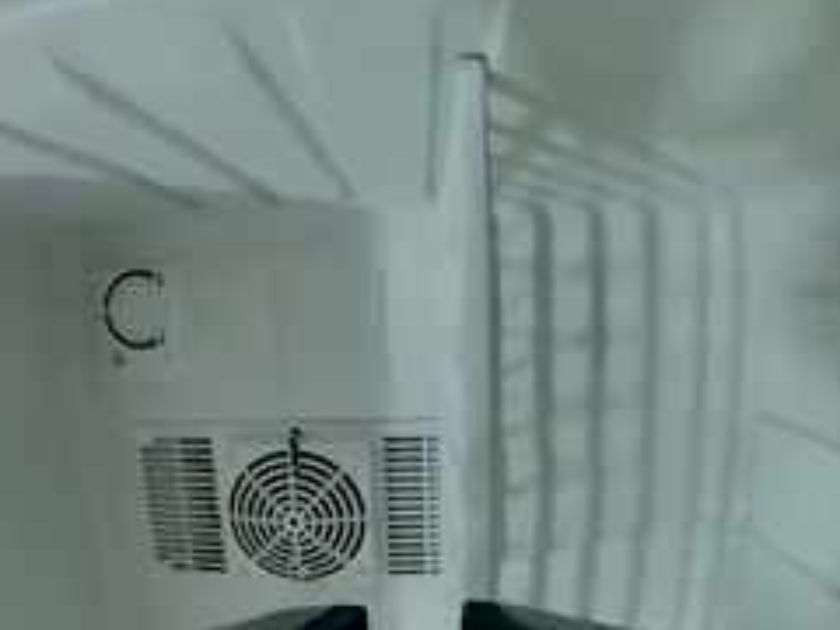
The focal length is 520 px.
The round fan vent located at (295, 505) has a depth from the camera of 0.29 m.
Measured across, the round fan vent located at (295, 505) comes to 0.08 m.
